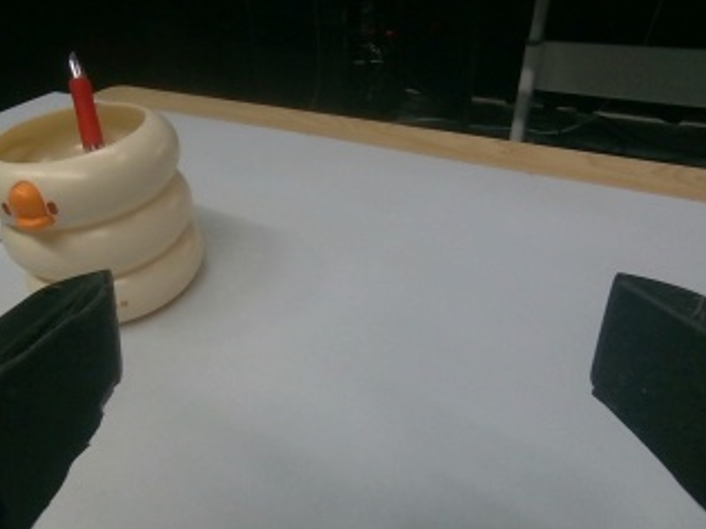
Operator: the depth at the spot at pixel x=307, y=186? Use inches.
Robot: 15.0in.
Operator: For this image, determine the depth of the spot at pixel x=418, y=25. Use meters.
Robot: 1.831m.
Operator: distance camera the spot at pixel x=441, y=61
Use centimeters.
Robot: 179.8cm.
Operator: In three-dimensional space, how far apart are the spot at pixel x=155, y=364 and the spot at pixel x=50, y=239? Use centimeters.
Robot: 8.0cm.
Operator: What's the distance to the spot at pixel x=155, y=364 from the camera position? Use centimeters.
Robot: 24.0cm.
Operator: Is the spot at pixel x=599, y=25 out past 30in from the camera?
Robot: Yes.
